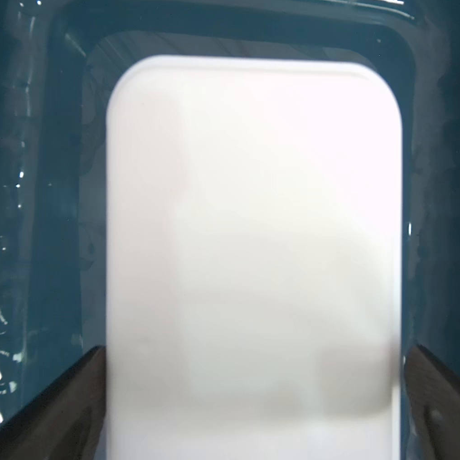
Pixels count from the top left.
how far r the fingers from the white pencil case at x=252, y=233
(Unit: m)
Distance is 0.041 meters.
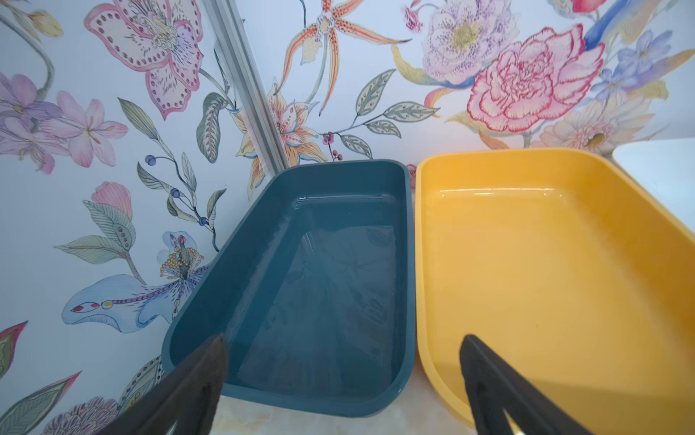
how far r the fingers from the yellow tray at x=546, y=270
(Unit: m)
Distance is 0.315 meters.
